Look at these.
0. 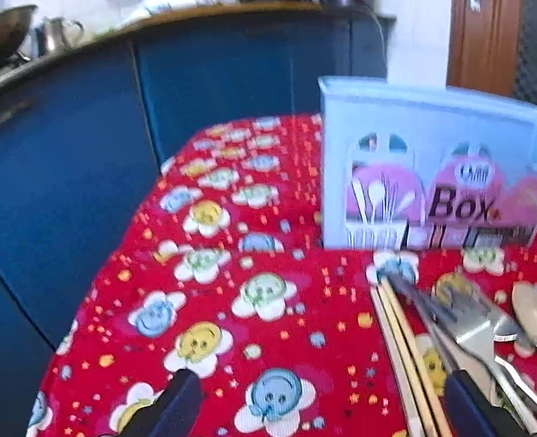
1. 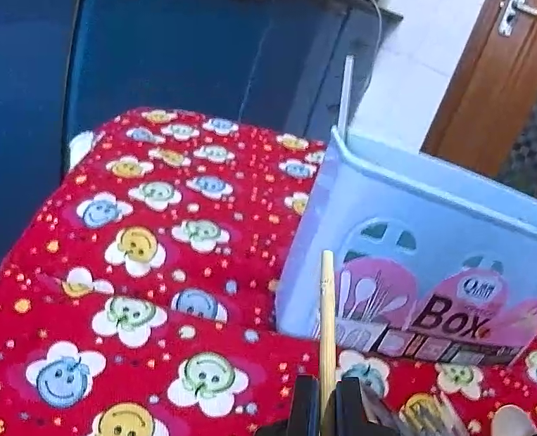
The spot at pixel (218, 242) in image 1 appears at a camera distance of 30.6 cm.
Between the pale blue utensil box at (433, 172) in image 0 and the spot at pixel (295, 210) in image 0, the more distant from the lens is the spot at pixel (295, 210) in image 0.
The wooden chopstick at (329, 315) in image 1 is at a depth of 13.4 cm.
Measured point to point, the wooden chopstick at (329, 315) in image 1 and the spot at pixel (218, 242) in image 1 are 18.1 cm apart.
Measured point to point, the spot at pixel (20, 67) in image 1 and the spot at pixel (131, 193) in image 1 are 32.9 cm apart.
